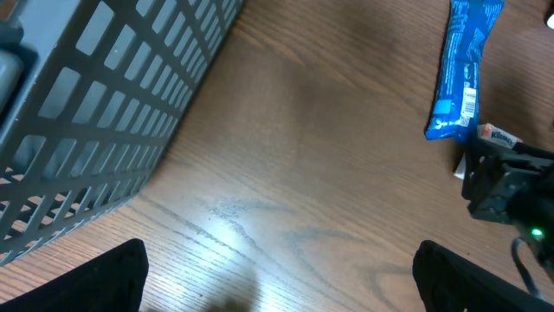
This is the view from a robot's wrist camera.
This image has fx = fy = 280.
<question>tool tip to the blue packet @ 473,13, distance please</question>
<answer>It's 0.421 m.</answer>
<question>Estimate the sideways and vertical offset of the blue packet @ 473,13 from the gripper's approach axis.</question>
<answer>You'd move 0.249 m to the right and 0.080 m up.</answer>
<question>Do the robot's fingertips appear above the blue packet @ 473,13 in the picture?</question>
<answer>No.</answer>
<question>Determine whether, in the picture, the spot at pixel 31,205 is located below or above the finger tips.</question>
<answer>In the picture, the spot at pixel 31,205 is above the finger tips.</answer>
